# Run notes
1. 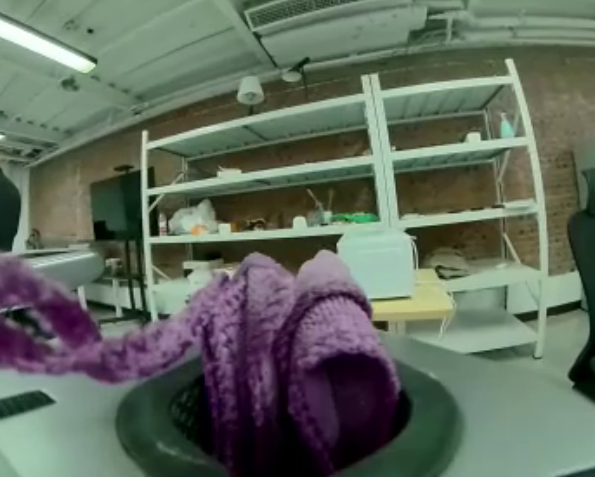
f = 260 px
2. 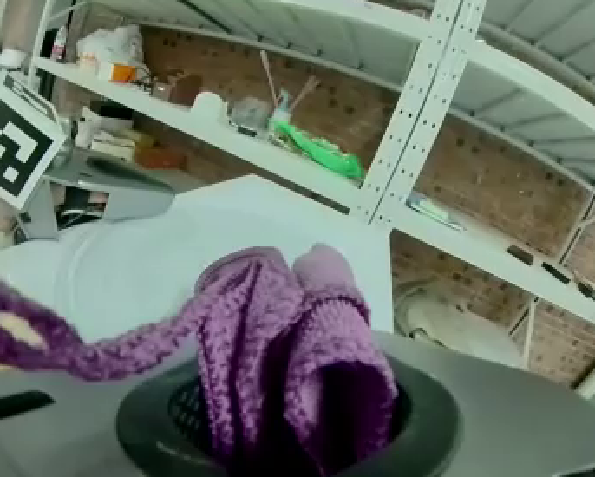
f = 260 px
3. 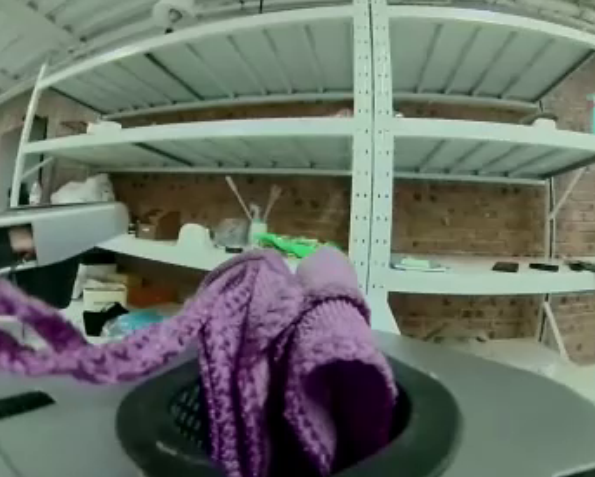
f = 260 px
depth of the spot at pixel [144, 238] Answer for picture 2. 0.22 m
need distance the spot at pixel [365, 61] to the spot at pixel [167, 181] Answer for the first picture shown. 2.49 m
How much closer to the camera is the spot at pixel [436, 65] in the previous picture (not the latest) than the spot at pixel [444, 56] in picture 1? 1.42 m
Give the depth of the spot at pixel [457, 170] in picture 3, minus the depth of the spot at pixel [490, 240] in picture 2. 0.46 m
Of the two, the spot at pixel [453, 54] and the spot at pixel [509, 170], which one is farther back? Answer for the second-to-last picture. The spot at pixel [509, 170]
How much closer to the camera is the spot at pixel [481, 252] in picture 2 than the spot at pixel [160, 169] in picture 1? 2.24 m
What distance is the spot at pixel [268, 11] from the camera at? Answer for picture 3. 1.30 m
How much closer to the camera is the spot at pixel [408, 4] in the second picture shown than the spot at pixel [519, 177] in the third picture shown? 0.21 m
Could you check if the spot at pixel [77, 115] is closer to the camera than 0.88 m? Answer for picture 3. No
